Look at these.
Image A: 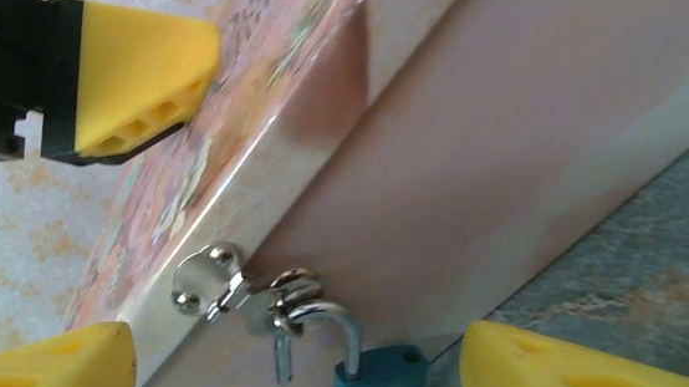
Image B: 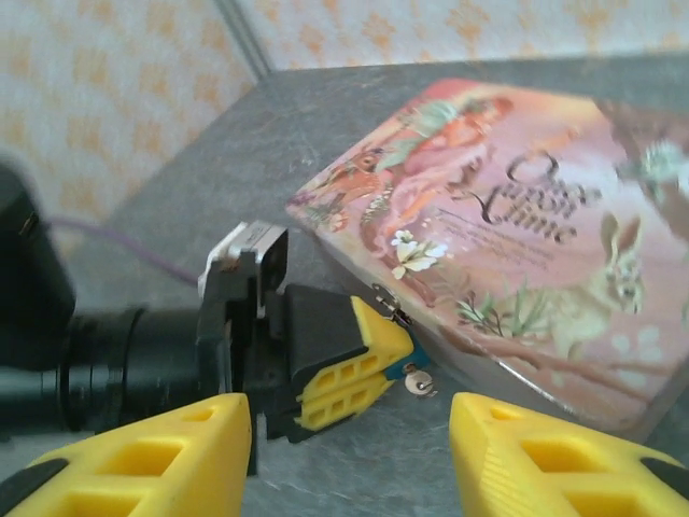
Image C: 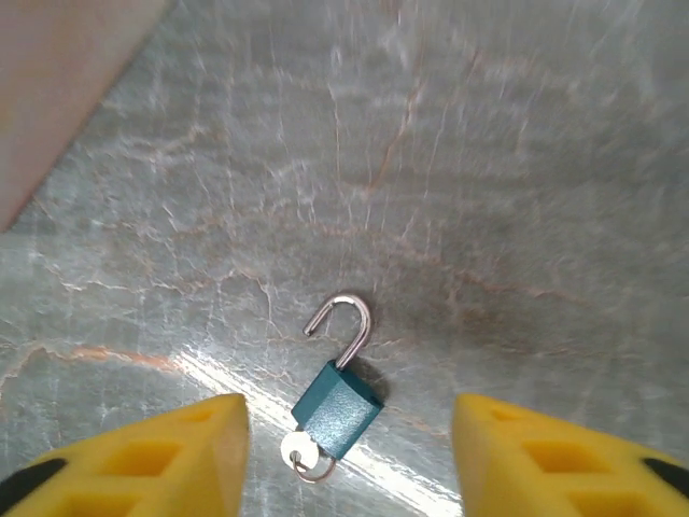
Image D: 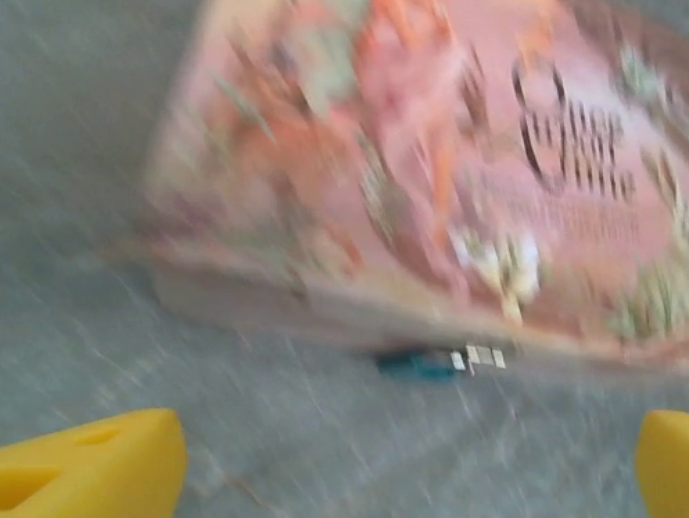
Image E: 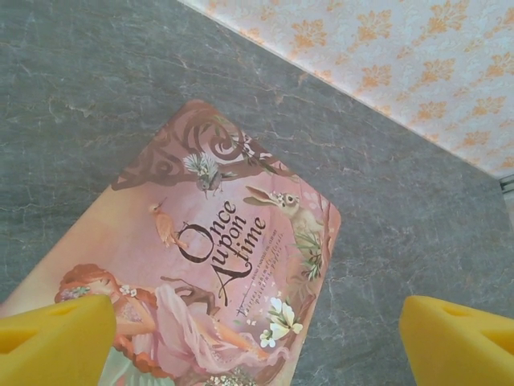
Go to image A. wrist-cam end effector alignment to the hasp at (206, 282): 2.0 centimeters to the left, then 0.3 centimeters up
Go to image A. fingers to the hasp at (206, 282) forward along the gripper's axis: 1.5 centimeters
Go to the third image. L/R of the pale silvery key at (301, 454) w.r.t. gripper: Left
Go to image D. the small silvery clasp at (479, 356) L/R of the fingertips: Right
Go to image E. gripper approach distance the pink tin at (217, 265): 11.1 centimeters
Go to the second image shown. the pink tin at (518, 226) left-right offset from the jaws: 8.8 centimeters to the right
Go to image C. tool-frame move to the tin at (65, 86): 12.3 centimeters to the left, then 5.9 centimeters up, then 12.5 centimeters forward
